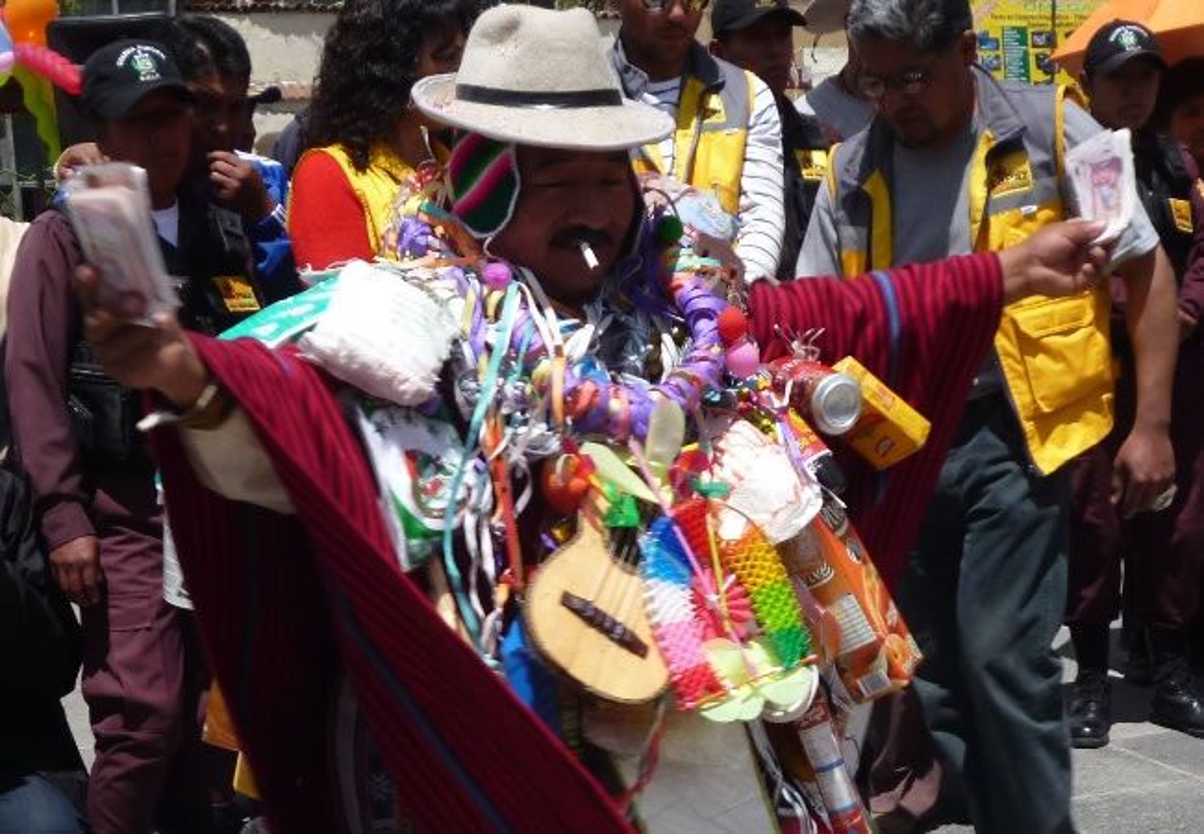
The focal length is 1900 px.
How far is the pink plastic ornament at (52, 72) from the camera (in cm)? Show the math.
Edge pixels: (14, 48), (81, 84)
Actual span ≈ 20.9 cm
Span in the image = √((81 − 14)² + (84 − 48)²) = 76 px
Depth = focal length × actual span / span in the image = 1900 × 20.9 / 76 = 522.5 cm
